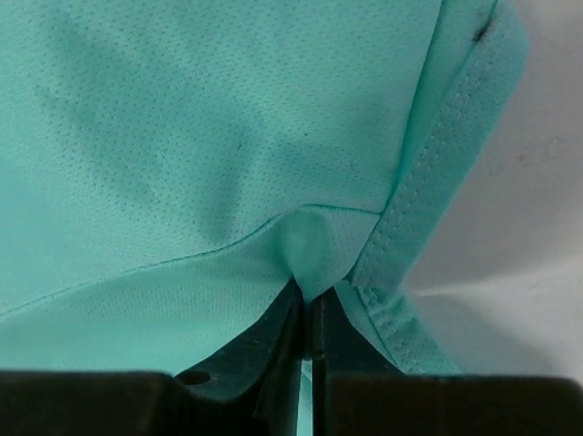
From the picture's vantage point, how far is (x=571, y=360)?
154 mm

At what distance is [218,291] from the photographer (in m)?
0.143

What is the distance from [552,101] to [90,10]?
112mm

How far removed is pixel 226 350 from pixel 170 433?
0.058 m

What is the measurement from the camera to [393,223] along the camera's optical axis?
0.131 meters

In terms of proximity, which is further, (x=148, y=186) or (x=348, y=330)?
(x=148, y=186)

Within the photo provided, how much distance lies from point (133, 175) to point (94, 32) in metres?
0.035

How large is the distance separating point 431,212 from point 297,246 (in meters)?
0.039

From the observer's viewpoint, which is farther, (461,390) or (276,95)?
(276,95)

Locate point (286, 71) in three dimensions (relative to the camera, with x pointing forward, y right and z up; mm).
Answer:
(111, -1, 34)

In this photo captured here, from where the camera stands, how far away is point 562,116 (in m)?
0.116

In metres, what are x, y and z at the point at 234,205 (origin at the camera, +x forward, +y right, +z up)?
(0.128, -0.015, 0.003)

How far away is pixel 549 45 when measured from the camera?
0.108 m

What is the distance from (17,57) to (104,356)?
0.319ft

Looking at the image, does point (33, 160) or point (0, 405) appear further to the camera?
point (33, 160)

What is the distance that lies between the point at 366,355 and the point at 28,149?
0.099 metres

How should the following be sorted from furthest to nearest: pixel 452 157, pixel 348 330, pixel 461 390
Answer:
pixel 452 157, pixel 348 330, pixel 461 390

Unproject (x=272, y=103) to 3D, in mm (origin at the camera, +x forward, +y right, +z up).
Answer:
(115, -4, 28)

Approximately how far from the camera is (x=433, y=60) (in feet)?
0.368

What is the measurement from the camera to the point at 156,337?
155mm

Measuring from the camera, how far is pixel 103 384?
35mm

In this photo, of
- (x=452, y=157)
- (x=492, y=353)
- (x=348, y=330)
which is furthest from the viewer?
(x=492, y=353)

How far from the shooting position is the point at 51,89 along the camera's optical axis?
11.5 cm
